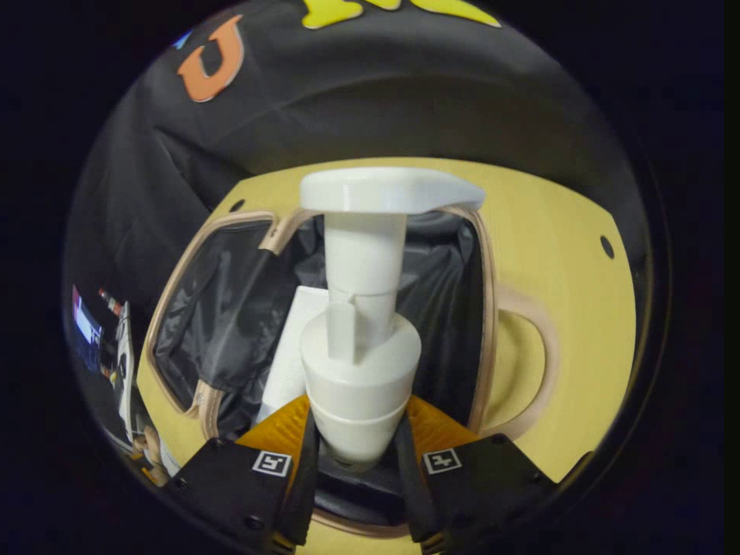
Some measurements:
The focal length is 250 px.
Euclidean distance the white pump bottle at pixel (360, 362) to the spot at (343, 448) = 6.6 centimetres
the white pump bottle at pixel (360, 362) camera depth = 7.4 centimetres
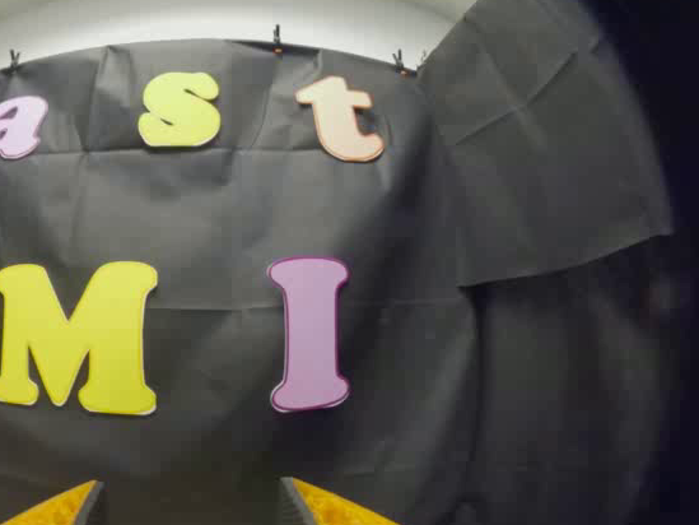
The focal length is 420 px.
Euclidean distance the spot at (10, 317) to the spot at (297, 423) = 62.4 centimetres
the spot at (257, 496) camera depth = 69.0 centimetres
